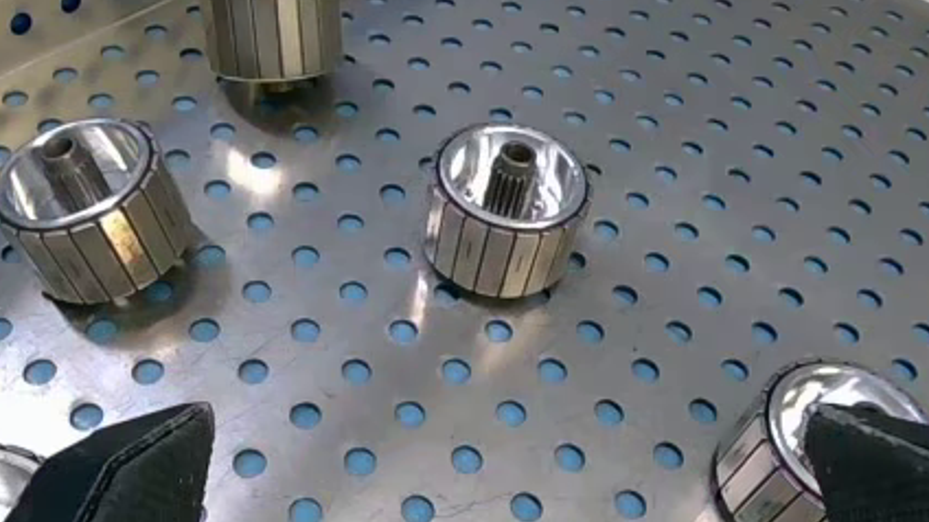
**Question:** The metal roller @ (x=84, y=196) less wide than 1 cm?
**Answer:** Nope

